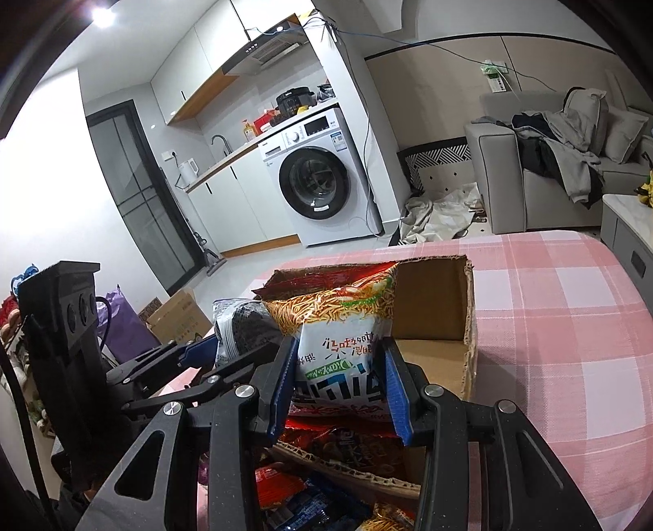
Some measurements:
* **estimated 3D distance, pixel column 162, row 251 to pixel column 220, row 220 (cm):** 85
* **measured distance pixel column 491, row 302 to pixel column 188, row 220 (cm):** 340
* **pixel column 188, row 220 depth value (cm):** 278
* **pixel column 392, row 86 depth value (cm):** 165
* **Distance (pixel column 246, row 275, pixel column 392, row 86) (cm):** 225
* **farthest of pixel column 491, row 302 and pixel column 220, row 220:** pixel column 220, row 220
* **nearer the camera, pixel column 162, row 251 or pixel column 532, row 175:** pixel column 532, row 175
* **pixel column 246, row 275 camera distance (cm):** 235
